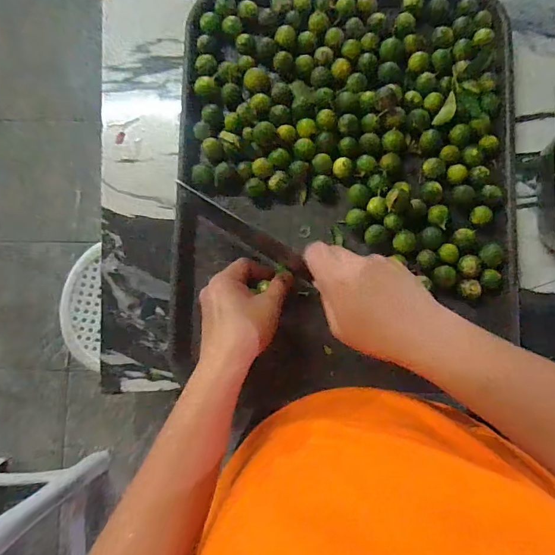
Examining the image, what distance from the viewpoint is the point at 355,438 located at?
0.306 meters

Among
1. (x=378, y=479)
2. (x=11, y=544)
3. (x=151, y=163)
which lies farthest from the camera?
(x=11, y=544)

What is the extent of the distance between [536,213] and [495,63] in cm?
16.4

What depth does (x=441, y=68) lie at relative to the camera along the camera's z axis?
0.413 metres

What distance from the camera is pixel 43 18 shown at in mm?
1532

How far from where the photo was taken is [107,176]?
1.508 feet

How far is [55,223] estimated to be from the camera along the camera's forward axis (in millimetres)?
1560

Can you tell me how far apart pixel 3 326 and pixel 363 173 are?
145.4 centimetres

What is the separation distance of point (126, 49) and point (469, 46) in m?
0.376

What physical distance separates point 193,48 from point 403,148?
0.809ft

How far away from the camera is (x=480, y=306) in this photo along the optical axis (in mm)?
386

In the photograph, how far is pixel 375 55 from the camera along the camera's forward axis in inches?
16.62

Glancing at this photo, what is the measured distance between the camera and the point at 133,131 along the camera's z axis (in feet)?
1.526

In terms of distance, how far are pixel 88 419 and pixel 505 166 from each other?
4.604 feet

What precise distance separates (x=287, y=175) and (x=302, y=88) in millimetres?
98

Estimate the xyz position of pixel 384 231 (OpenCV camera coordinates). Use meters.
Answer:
(0.110, -0.047, 0.405)

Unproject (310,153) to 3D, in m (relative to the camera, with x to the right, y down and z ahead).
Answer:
(0.036, -0.129, 0.419)

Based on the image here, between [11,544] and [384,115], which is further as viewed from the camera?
[11,544]

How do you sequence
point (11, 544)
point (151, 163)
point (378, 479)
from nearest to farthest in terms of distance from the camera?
1. point (378, 479)
2. point (151, 163)
3. point (11, 544)

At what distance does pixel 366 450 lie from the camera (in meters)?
0.294

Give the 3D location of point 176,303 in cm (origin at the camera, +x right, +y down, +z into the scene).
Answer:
(-10.0, 2.6, 42.8)

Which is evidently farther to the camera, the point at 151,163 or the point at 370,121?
the point at 151,163
